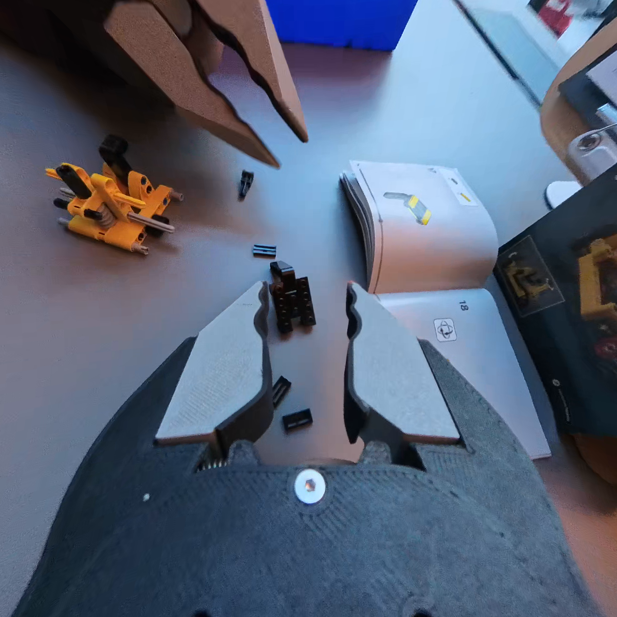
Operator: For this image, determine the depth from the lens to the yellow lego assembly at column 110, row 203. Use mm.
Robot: 153
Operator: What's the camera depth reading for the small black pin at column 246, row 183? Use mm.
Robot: 200
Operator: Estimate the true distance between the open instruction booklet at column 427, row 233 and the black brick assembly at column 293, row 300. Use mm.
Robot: 106
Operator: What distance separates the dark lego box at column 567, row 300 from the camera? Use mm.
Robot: 167
